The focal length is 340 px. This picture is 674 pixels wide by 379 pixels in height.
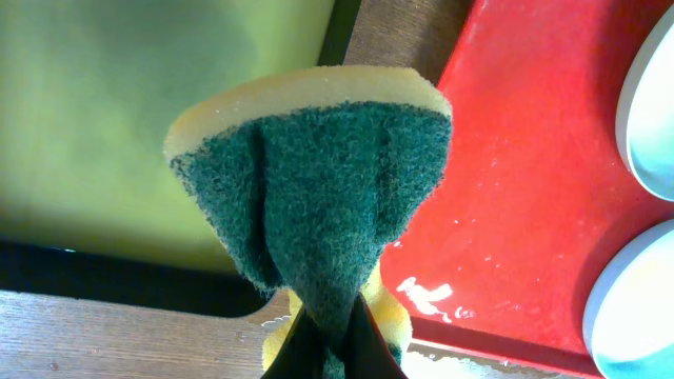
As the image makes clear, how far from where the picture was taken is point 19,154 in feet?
0.61

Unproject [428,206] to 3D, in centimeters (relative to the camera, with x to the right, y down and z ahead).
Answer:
(6.6, 1.2, 25.2)

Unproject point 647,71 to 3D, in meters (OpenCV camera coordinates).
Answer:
(0.204, -0.079, 0.224)

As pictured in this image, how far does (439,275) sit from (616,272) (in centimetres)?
16.7

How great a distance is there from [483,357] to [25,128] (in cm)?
37.9

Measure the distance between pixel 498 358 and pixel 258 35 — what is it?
1.042ft

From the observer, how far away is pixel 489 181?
10.06 inches

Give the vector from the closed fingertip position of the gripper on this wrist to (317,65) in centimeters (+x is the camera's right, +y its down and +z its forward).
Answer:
(-1.1, -10.8, 10.9)

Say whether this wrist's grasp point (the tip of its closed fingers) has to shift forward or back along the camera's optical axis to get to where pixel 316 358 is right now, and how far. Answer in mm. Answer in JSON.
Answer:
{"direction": "back", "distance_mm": 33}

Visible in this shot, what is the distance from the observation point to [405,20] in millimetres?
212

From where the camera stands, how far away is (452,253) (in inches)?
10.56

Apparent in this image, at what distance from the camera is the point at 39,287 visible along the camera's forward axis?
0.18 metres

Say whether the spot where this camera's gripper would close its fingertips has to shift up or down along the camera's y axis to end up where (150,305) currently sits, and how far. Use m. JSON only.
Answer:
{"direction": "down", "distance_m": 0.031}

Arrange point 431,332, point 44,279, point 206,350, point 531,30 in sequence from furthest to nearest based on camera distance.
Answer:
point 431,332 → point 206,350 → point 531,30 → point 44,279

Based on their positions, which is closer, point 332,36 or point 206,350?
point 332,36

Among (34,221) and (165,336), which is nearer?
(34,221)

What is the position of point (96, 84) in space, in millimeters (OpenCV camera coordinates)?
(-132, -57, 184)

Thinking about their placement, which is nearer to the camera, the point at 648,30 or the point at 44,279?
the point at 44,279

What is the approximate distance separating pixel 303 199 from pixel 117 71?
17.4cm

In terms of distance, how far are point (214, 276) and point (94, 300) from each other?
67mm

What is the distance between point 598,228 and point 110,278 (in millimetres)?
371

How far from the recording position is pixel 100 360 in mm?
238

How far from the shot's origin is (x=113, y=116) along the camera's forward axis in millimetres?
190

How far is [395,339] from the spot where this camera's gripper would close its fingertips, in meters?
0.03

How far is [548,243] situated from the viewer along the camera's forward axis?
286 millimetres

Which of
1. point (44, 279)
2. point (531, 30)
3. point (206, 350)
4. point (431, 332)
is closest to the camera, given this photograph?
point (44, 279)

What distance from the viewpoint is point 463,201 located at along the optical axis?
257mm
